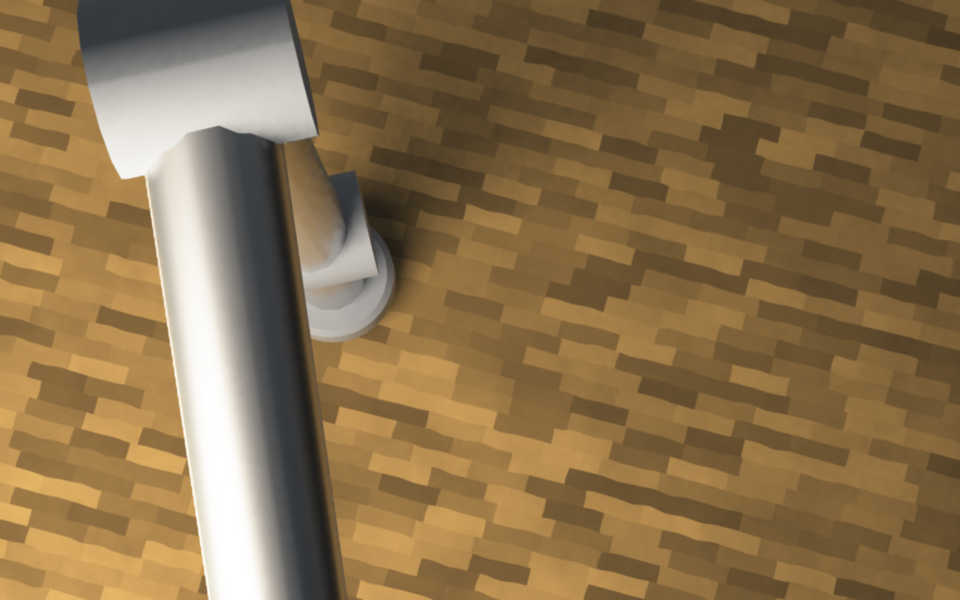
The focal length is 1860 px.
Prompt: The surface at (345, 540) vs the surface at (373, 253): is the first one farther from the camera?
Response: yep

Prompt: What's the camera depth reading for the surface at (423, 329)? Report lengths in mm. Say it as you would aloud.
Response: one thousand two hundred one millimetres

Prompt: Determine whether the surface at (352, 287) is located at a distance greater than 550 millimetres from the camera.
Response: yep

Prompt: Relative to the camera, is the surface at (286, 276) nearer than the surface at (479, 517)?
Response: yep

